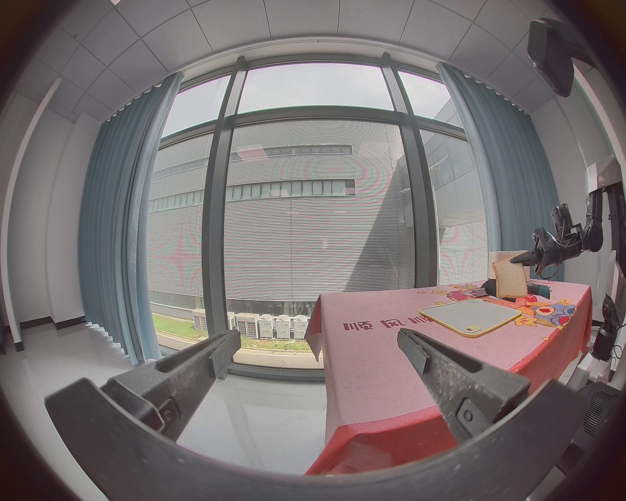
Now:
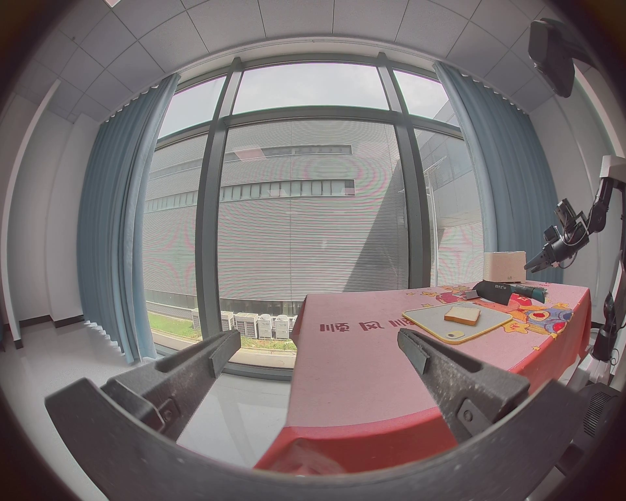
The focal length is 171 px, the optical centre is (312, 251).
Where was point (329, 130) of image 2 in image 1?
[332, 129]
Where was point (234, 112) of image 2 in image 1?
[238, 111]
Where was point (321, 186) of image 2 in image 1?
[322, 186]
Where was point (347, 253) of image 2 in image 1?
[347, 253]
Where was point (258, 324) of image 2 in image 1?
[259, 324]
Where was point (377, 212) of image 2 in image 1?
[378, 212]
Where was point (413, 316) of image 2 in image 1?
[431, 313]
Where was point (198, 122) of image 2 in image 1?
[200, 122]
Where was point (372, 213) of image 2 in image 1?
[373, 213]
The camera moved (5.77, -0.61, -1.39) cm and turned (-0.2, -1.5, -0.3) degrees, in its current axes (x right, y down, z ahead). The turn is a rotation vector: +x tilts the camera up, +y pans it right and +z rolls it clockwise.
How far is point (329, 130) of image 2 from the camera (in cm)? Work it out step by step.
Same point in image 1: (332, 129)
Lens distortion: too large to triangulate
Depth by eye ≈ 108.7 cm
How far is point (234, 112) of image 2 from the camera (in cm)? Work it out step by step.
Same point in image 1: (238, 111)
Lens distortion: too large to triangulate
Depth by eye ≈ 112.7 cm
